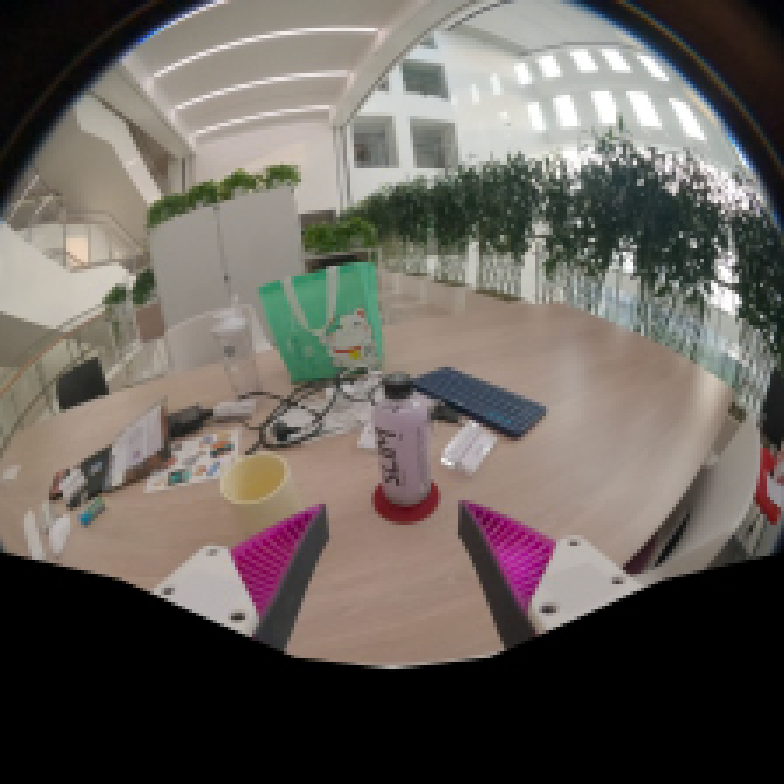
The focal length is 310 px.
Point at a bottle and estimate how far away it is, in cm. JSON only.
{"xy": [400, 421], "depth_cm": 32.2}
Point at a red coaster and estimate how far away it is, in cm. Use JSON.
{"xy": [425, 509], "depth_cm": 37.7}
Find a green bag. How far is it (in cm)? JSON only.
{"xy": [327, 323], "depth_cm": 66.6}
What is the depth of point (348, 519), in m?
0.371
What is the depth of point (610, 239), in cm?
164.6
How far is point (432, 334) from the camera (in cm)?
99.8
